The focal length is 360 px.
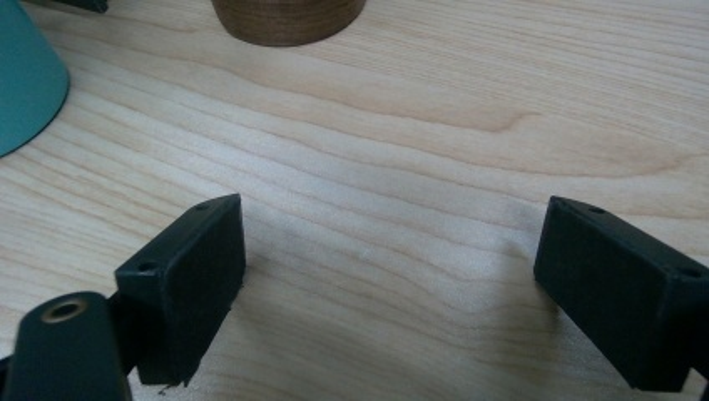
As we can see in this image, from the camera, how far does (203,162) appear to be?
0.387ft

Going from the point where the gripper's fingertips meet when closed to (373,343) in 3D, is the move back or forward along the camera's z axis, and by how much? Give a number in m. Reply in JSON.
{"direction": "back", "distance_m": 0.020}

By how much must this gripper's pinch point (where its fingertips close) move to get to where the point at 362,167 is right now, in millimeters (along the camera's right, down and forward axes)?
(-6, -19, 4)

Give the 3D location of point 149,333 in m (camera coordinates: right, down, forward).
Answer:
(-0.034, 0.022, 0.060)

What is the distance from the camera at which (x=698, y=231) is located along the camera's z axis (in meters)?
0.106

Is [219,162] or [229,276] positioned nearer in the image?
[229,276]

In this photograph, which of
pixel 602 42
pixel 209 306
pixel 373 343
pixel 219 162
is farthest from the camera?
pixel 602 42

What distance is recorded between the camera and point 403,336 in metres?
0.093

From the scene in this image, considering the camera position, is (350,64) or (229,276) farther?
(350,64)

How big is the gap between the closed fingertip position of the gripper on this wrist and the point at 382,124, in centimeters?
3.7

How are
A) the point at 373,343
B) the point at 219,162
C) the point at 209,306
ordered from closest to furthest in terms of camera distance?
the point at 209,306 < the point at 373,343 < the point at 219,162

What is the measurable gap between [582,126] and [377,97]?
72 mm

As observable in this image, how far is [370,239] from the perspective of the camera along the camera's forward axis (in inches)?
4.16

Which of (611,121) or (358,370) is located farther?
(611,121)

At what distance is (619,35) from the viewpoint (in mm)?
145

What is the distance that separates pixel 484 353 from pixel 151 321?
76 mm

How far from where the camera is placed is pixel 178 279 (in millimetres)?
61

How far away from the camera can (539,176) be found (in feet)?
0.377

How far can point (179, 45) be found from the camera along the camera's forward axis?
0.470 feet

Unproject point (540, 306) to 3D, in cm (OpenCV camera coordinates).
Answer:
(5.0, 2.8, 9.7)

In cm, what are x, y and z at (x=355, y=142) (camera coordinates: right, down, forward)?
(0.1, -2.0, 12.1)

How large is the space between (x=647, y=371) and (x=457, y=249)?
0.050m

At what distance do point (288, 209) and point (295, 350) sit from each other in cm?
4.0

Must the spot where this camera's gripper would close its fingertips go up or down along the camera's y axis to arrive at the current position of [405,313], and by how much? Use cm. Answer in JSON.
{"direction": "down", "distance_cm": 2.1}

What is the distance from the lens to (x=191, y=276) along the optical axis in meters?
0.065

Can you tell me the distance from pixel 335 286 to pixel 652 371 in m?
0.068

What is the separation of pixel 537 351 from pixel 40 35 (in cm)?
18.2
